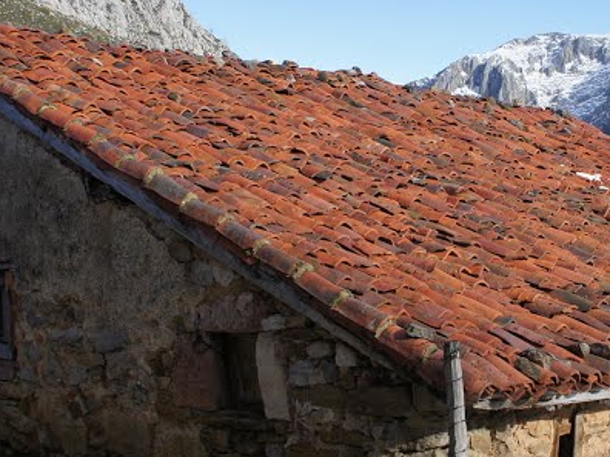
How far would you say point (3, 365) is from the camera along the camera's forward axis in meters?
9.36

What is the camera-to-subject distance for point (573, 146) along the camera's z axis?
42.7 feet

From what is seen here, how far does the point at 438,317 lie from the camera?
6.61 m

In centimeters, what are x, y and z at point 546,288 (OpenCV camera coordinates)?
(174, 44, 772)

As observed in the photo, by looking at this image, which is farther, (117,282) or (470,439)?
(117,282)

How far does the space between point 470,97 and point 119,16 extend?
60999 mm

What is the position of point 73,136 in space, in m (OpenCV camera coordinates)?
(-1.68, -0.68, 8.37)

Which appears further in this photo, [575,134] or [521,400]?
[575,134]

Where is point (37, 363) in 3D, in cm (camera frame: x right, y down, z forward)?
(-208, 107, 903)

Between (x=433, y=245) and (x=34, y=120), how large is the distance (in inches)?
128

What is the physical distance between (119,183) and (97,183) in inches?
16.8

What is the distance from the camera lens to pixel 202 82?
36.4 ft

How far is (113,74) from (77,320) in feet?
9.38

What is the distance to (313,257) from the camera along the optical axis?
279 inches

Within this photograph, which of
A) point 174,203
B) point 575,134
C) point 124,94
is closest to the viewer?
point 174,203

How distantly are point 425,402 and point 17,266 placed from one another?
4128 mm

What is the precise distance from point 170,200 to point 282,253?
106 cm

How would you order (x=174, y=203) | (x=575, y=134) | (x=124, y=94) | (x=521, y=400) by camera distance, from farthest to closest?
(x=575, y=134) → (x=124, y=94) → (x=174, y=203) → (x=521, y=400)

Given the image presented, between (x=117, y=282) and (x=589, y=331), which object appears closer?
(x=589, y=331)

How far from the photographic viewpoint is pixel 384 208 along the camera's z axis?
8652 millimetres

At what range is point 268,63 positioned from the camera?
1243cm

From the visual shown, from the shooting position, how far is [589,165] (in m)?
12.3

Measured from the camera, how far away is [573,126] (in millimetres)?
14117
